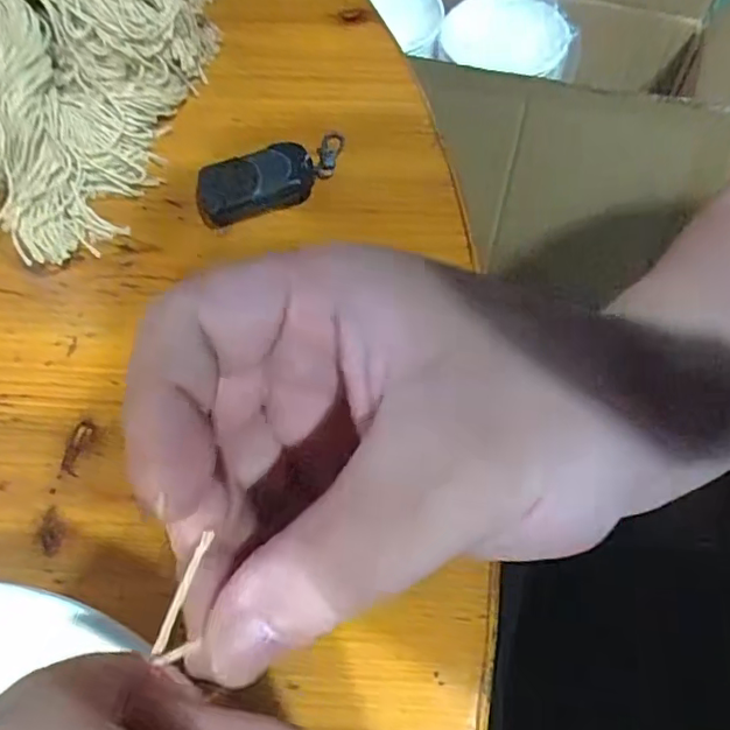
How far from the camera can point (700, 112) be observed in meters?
0.480

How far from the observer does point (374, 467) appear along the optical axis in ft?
0.432

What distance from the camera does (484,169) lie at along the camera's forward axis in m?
0.553

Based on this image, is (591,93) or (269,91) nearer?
(269,91)

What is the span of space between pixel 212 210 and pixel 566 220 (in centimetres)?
34.3

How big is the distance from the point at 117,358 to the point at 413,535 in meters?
0.235

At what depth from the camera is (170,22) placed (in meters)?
0.362

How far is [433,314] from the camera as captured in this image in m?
0.148

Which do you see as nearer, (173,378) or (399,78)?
(173,378)

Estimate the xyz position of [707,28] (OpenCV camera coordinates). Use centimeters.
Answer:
(43.1, -42.4, 82.6)

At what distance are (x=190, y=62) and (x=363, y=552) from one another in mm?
350

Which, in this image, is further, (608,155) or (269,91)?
(608,155)

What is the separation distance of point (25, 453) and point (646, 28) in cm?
90.3

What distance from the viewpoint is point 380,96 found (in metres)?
0.390

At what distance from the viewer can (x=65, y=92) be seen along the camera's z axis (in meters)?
0.368

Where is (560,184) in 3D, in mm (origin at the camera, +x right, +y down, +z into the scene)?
(163, -151, 548)

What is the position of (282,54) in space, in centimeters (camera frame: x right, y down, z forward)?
(-5.0, -19.0, 40.2)

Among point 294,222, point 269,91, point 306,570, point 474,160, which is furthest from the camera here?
point 474,160

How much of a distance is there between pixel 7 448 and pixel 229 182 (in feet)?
0.562

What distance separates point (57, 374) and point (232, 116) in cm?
18.1

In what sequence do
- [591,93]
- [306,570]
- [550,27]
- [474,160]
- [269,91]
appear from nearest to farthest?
[306,570]
[269,91]
[591,93]
[474,160]
[550,27]

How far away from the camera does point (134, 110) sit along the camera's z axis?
0.365m

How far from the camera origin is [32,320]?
0.332 m
